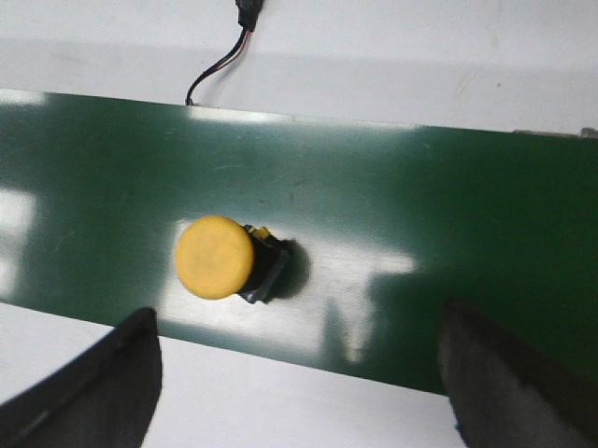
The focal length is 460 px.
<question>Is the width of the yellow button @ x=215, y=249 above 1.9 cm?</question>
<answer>yep</answer>
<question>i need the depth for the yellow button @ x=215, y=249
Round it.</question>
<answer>Looks like 8 in.</answer>
